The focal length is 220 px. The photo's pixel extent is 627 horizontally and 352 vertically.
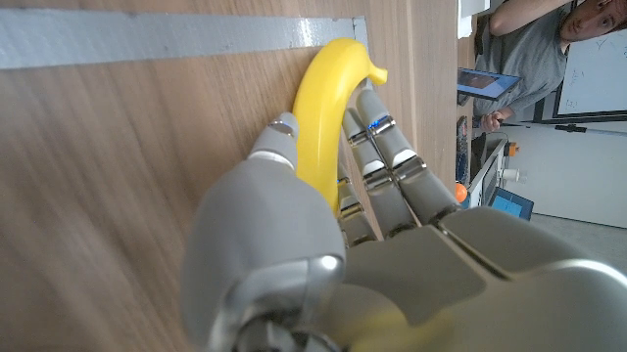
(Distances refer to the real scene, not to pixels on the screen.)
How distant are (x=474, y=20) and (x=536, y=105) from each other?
0.921 metres

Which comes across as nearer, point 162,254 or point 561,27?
point 162,254

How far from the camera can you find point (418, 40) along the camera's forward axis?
281mm

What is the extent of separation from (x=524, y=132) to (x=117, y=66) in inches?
94.19

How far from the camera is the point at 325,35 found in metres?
0.178

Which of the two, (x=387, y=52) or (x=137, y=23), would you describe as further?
(x=387, y=52)

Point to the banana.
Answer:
(318, 109)

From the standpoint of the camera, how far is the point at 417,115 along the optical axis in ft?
1.001

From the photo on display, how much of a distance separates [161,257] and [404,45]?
0.304 metres

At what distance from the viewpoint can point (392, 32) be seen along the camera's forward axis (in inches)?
9.45

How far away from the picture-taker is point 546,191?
1772 mm

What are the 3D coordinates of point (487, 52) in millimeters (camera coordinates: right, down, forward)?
(861, -617, 1081)

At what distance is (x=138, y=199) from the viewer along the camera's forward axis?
0.363ft

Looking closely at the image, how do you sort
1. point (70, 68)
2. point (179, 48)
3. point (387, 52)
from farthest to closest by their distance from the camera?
point (387, 52)
point (179, 48)
point (70, 68)

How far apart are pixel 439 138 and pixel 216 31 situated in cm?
36.4

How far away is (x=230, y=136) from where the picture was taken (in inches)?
5.40

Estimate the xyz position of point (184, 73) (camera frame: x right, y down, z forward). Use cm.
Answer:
(-7.0, -5.6, 11.7)

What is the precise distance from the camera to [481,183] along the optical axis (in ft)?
4.389
